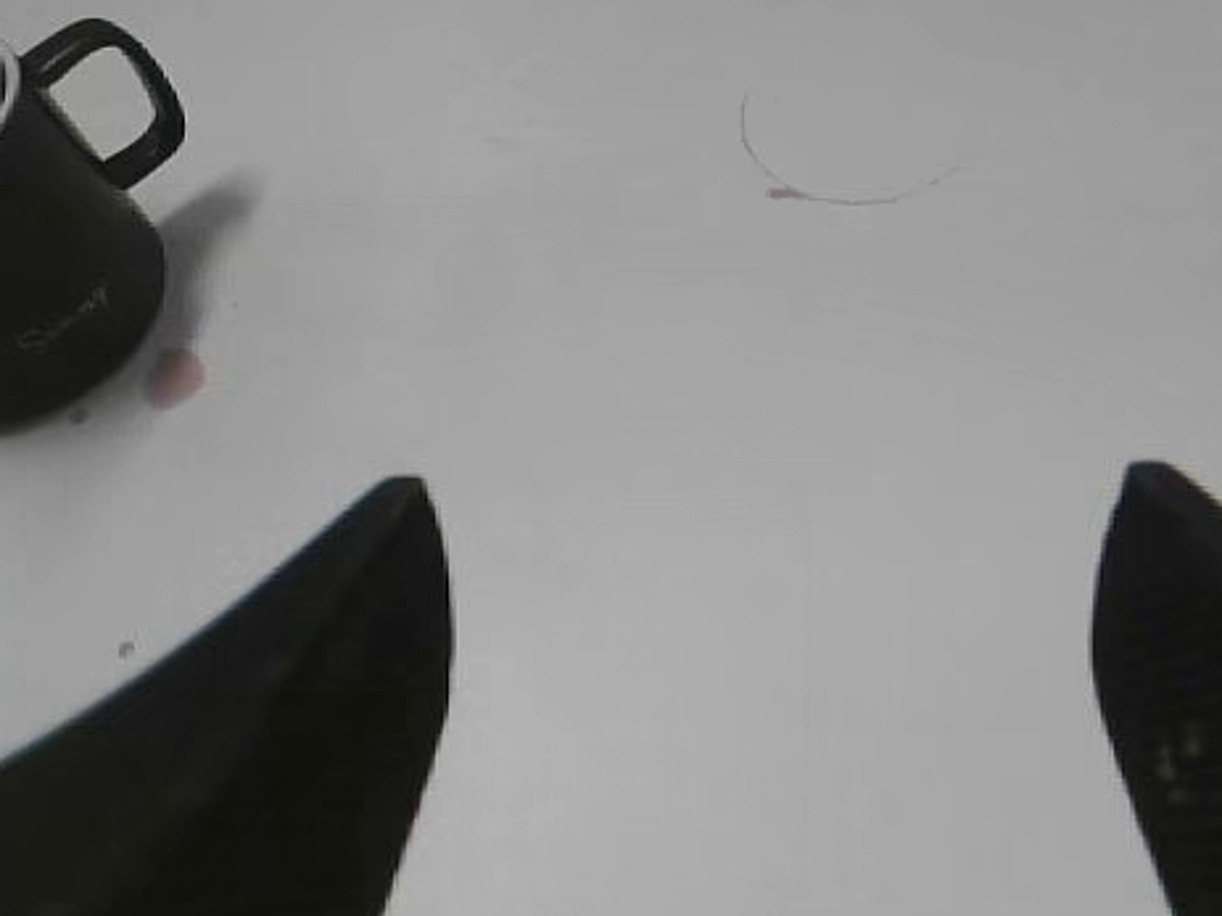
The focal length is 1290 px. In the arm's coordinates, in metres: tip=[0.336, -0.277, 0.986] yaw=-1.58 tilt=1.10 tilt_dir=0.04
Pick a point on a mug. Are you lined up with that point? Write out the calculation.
Mug: at (35, 260)
Going straight down, the gripper lands: below the image
Error right in the image ≈ -0.209 m
Error up in the image ≈ 0.177 m
Image right, in the arm's axes = (cos(yaw), sin(yaw)) = (cos(-1.58), sin(-1.58)) = (-0.009, -1.000)
Image up, in the arm's axes = (-sin(yaw), cos(yaw)) = (1.000, -0.009)
Move = error right × image right + error up × image up = -0.209 × (-0.009, -1.000) + 0.177 × (1.000, -0.009) = (0.179, 0.207) m
Target = tip + move = (0.336, -0.277) + (0.179, 0.207) = (0.515, -0.070) m
Length of the move = √(0.179² + 0.207²) = 0.274 m
Lined up (within 0.02 m)? 0.274 ≥ 0.02, so no
